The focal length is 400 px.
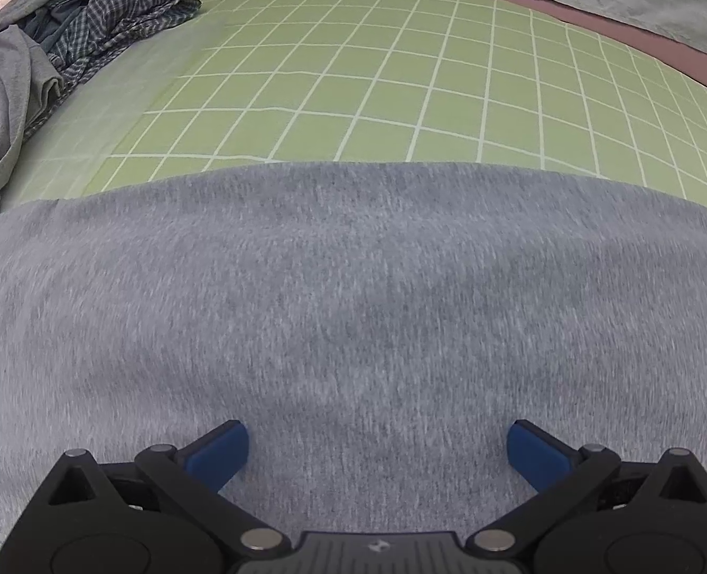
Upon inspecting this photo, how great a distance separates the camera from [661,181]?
0.668ft

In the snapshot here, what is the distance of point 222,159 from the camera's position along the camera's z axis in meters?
0.22

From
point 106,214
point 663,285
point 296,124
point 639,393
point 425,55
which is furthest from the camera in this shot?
point 425,55

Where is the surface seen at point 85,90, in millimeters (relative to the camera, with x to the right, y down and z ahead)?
(-284, -216, 307)

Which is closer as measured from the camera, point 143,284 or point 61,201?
point 143,284

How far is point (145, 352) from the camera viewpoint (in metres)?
0.16

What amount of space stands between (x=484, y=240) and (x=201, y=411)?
5.48 inches

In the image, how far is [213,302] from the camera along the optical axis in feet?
0.53

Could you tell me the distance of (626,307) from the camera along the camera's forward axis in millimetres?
148

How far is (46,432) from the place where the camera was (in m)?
0.15

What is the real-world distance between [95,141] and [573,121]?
361mm

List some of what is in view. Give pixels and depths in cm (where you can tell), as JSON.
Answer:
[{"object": "checked shirt", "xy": [130, 0]}, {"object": "grey tee", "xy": [3, 90]}, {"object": "green grid mat", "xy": [379, 80], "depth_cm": 25.1}]

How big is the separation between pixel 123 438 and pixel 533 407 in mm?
176

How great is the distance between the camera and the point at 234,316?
6.24 inches

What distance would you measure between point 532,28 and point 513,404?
36.7 cm

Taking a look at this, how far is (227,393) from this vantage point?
147 mm

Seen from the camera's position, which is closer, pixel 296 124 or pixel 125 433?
pixel 125 433

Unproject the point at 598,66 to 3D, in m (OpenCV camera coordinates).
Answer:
(0.221, -0.215, 0.272)
